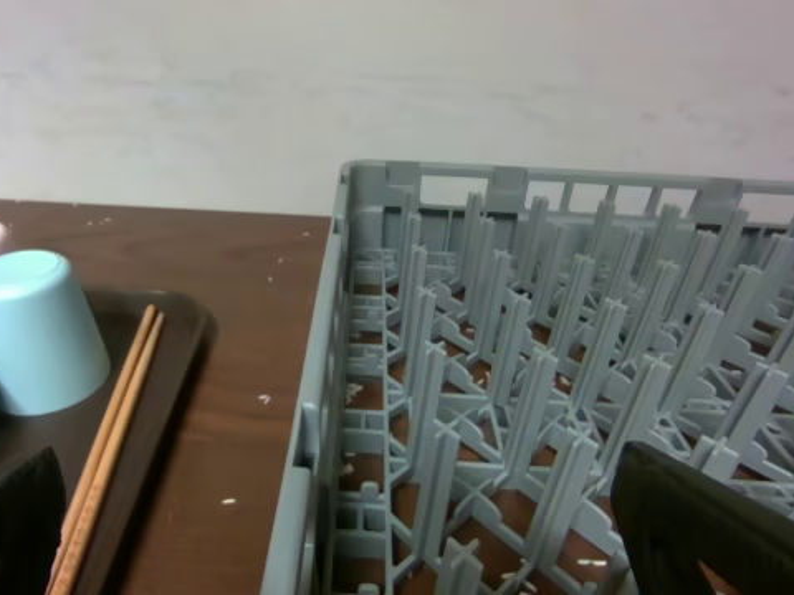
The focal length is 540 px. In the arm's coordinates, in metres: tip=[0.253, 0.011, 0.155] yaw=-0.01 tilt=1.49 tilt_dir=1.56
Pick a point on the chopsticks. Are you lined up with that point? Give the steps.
Chopsticks: pixel (114, 432)
Going straight down, the gripper lands: below the picture
Gap right in the picture ~ -0.131 m
Gap up in the picture ~ 0.166 m
Picture right, in the arm's axes = (cos(yaw), sin(yaw)) = (cos(-0.01), sin(-0.01)) = (1.000, -0.010)
Picture up, in the arm's axes = (-sin(yaw), cos(yaw)) = (0.010, 1.000)
Move = gap right * picture right + gap up * picture up = -0.131 * (1.000, -0.010) + 0.166 * (0.010, 1.000) = (-0.129, 0.167) m
Target = tip + move = (0.253, 0.011) + (-0.129, 0.167) = (0.124, 0.178) m
Distance to move = sqrt((-0.129)**2 + 0.167**2) = 0.211 m
Lined up (within 0.02 m)? 0.211 >= 0.02, so no
